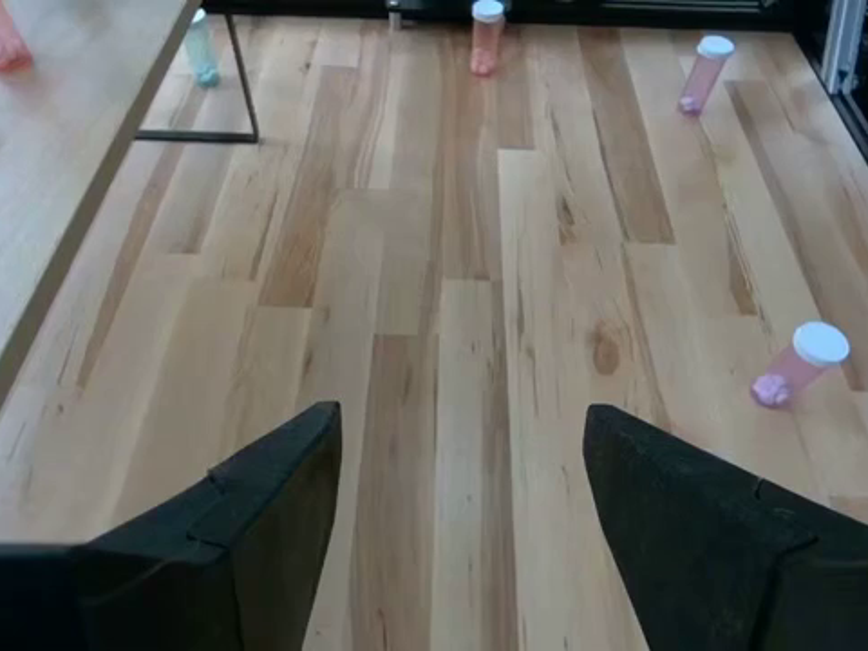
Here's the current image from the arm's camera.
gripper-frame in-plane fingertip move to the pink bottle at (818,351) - right: 203 mm; down: 63 mm
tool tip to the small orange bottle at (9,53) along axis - 236 mm
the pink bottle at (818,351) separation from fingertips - 289 mm
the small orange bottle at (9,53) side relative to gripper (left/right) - left
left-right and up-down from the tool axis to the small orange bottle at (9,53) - left: 227 mm; up: 88 mm
